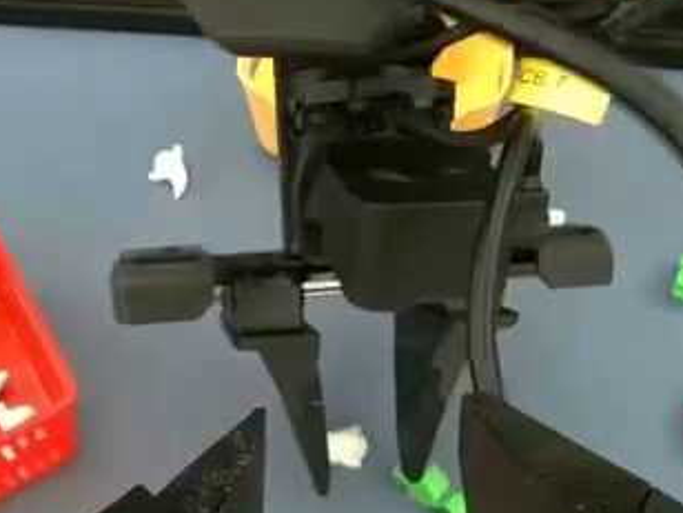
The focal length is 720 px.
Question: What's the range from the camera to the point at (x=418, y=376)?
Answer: 27.8 cm

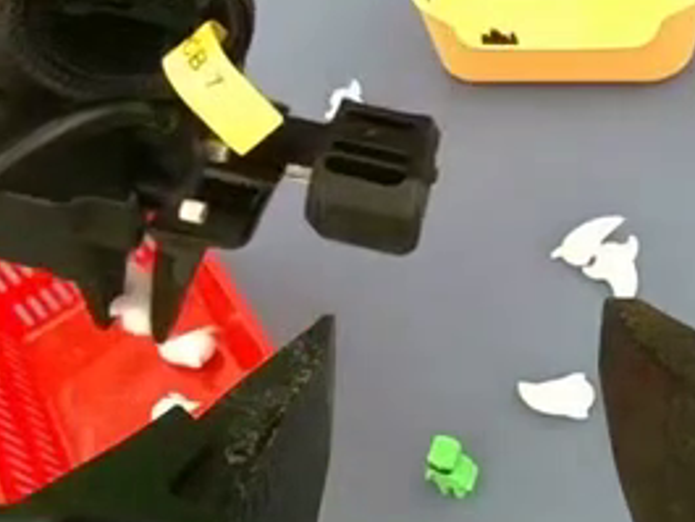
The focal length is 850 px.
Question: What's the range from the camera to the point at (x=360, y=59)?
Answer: 51.0 cm

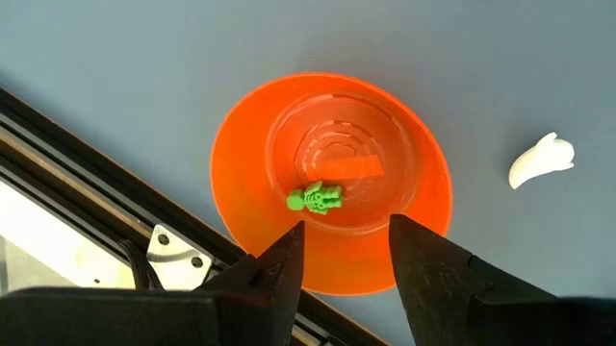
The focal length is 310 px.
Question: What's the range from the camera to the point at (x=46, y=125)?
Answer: 23.6 cm

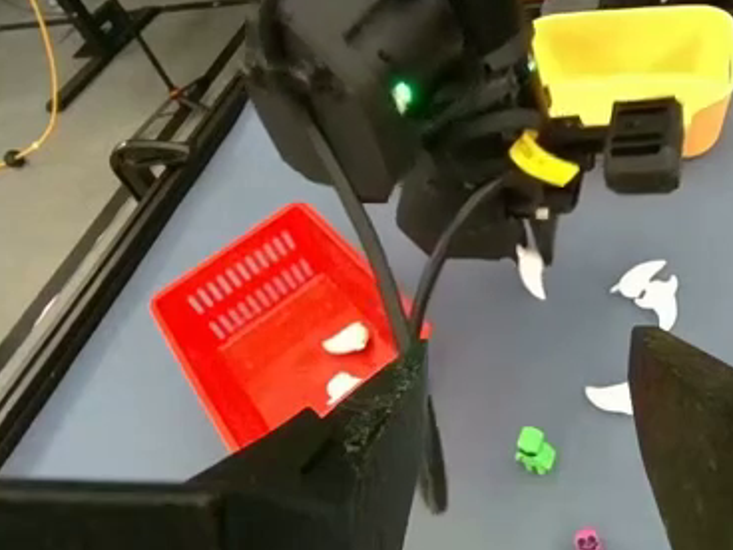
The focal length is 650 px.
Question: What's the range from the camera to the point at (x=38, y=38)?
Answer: 330.3 cm

